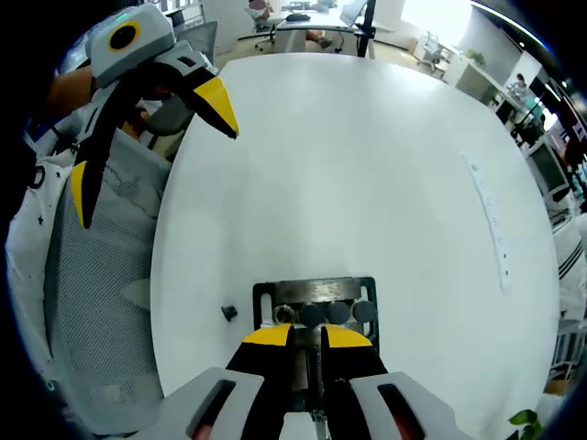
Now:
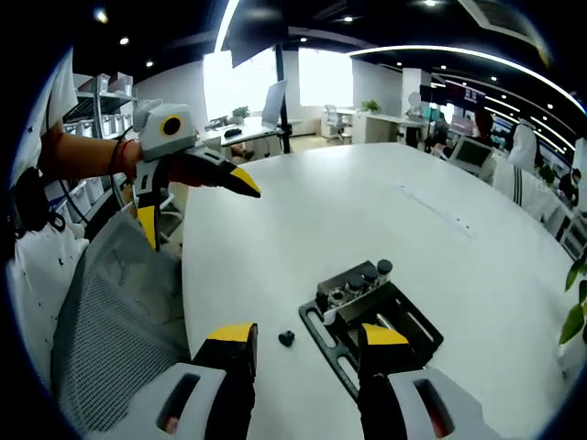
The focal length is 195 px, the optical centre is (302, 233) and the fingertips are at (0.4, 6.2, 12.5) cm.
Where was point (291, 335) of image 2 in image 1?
[233, 312]
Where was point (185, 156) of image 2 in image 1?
[153, 65]
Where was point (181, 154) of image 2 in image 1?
[148, 64]
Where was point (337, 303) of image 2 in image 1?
[278, 323]
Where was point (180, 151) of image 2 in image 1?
[146, 61]
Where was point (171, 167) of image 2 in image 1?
[134, 83]
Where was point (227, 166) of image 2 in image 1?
[197, 77]
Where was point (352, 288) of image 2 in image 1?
[303, 320]
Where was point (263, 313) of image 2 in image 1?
[219, 275]
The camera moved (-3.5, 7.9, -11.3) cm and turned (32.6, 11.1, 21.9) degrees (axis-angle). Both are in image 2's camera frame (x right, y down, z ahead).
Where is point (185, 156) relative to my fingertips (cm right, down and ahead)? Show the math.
Match in image 1: (153, 65)
Lens distortion: too large to triangulate
Estimated depth ~ 21.3 cm
Right of the camera ~ -15.7 cm
Down from the camera ~ -10.4 cm
From the fingertips = (right, down, depth) - fingertips = (-15.7, -10.4, 21.3) - (0.4, 6.2, 12.5) = (-16.1, -16.6, 8.8) cm
Would the fingertips close on that exact spot? no
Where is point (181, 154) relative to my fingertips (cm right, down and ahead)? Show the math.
Match in image 1: (148, 64)
Lens distortion: too large to triangulate
Estimated depth ~ 21.0 cm
Right of the camera ~ -16.4 cm
Down from the camera ~ -10.7 cm
From the fingertips = (right, down, depth) - fingertips = (-16.4, -10.7, 21.0) - (0.4, 6.2, 12.5) = (-16.8, -16.9, 8.5) cm
Would the fingertips close on that exact spot? no
